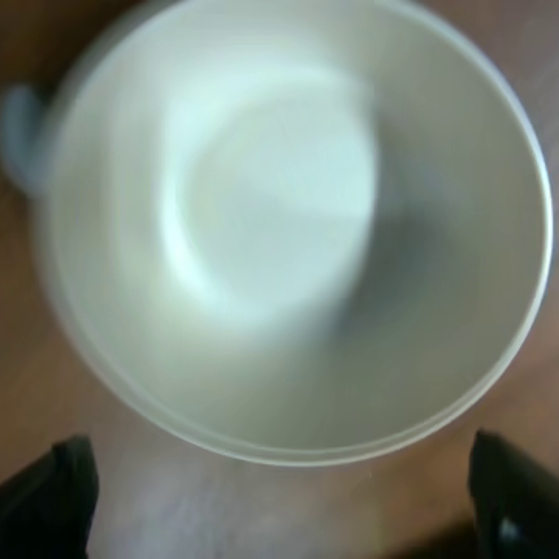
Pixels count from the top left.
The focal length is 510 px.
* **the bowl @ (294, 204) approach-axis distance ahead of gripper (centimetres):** 15.2
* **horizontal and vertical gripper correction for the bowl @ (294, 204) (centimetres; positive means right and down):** +1.0, -0.6
